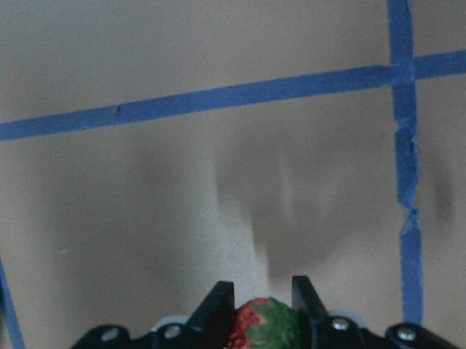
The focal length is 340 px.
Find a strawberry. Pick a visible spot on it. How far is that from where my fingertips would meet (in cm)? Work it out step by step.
Where the fingertips would meet: at (259, 297), depth ≈ 16.0 cm
Strawberry: at (263, 325), depth ≈ 12.4 cm
Forward = object depth - fingertip depth = 12.4 - 16.0 = -3.6 cm
Right of the fingertips ≈ -0.1 cm
Down from the fingertips ≈ -0.3 cm
Distance = √(forward² + right² + down²) = √((-3.6)² + (-0.1)² + (-0.3)²) = 3.6 cm
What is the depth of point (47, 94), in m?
0.18
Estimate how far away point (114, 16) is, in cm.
16.6
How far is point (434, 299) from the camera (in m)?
0.16
